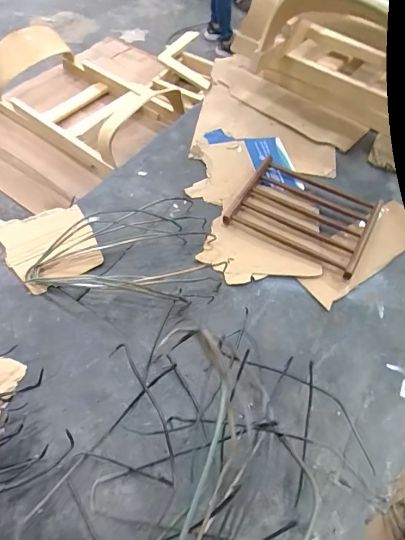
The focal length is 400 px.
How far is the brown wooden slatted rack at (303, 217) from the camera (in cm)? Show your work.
Edges: (243, 187), (367, 242)
Actual size ≈ 36.3 cm
Size in the image = sqrt((367 - 243)^2 + (242 - 187)^2) = 136 px
Distance = focal length * actual size / size in the image = 400 * 36.3 / 136 = 106.8 cm
